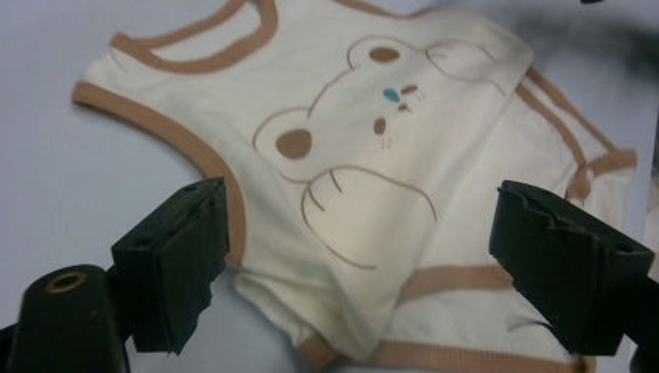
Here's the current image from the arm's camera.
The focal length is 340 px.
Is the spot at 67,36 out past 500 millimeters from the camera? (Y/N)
N
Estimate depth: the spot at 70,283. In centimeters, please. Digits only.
6.1
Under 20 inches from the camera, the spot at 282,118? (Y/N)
Y
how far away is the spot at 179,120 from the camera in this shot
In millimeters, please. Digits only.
194
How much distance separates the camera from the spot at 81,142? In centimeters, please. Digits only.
17.9
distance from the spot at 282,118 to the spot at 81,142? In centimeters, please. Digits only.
10.8
